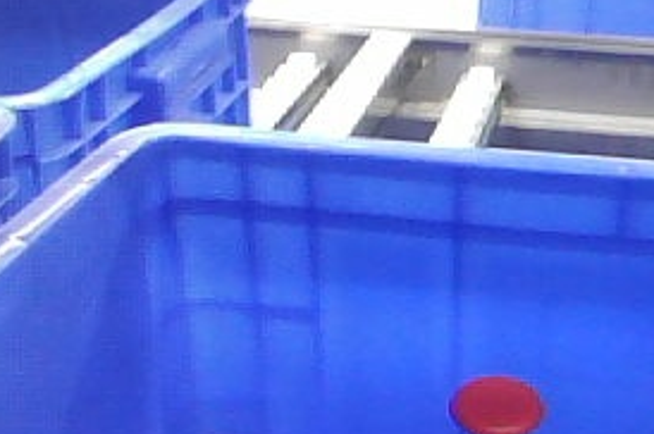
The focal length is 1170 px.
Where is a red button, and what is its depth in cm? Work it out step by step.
Position in the image: (500, 408)
Edge pixels: (449, 408), (545, 408)
Size in pixels = 545 - 449 = 96 px
True size ≈ 3.9 cm
Depth = focal length · true size / size in pixels = 1170 · 3.9 / 96 = 47.5 cm
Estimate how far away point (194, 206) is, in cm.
50.5
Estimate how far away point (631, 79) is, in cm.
108.6
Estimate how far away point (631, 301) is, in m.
0.49
